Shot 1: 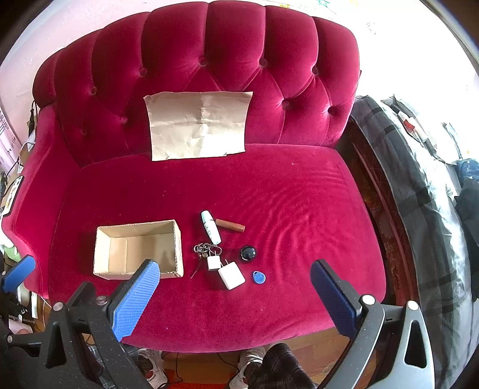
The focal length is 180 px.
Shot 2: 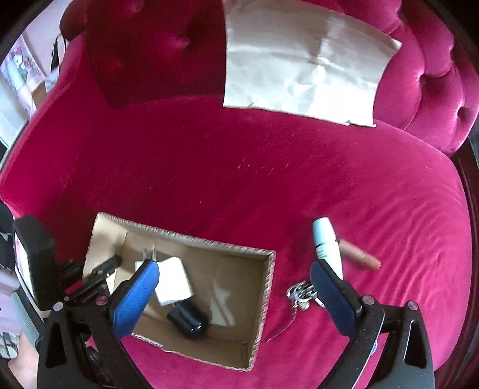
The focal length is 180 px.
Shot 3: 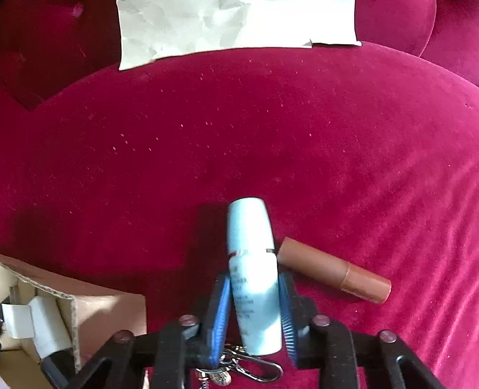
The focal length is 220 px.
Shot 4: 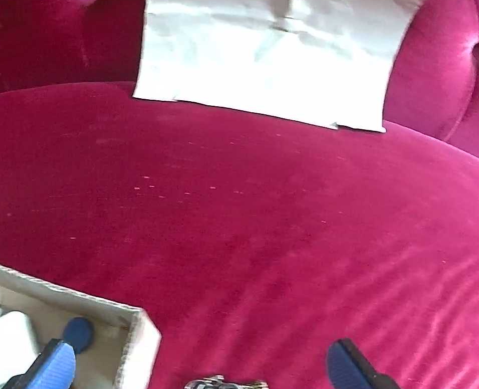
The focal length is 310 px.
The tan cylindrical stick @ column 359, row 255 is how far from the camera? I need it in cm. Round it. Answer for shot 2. 19
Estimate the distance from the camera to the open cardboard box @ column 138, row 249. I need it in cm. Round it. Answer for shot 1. 41
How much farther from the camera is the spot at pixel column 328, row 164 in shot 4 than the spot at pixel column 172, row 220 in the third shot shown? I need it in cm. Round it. 16
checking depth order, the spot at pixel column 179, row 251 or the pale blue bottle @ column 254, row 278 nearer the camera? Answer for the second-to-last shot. pale blue bottle @ column 254, row 278
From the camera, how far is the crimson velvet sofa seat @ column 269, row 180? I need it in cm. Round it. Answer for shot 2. 25
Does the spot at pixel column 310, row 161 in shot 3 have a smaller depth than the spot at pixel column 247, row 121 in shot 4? yes
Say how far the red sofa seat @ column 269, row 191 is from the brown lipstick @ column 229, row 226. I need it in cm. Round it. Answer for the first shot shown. 16
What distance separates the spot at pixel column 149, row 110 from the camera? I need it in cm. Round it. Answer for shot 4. 35
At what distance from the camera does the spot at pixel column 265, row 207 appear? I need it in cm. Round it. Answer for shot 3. 14
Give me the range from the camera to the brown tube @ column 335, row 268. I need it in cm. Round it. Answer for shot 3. 11
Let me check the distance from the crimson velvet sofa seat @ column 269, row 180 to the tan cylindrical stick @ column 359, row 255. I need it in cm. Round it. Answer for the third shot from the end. 16
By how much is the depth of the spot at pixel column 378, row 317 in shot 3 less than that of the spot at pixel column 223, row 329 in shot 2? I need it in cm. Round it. 8
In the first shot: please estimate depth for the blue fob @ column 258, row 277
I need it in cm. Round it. 40
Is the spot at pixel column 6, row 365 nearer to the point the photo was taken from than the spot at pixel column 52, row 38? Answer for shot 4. yes
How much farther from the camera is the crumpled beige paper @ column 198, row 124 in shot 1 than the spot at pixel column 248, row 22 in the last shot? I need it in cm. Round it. 20
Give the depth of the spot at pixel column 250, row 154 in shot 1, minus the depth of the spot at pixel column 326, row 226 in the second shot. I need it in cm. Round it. 38
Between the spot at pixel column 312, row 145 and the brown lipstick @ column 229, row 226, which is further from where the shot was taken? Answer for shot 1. spot at pixel column 312, row 145
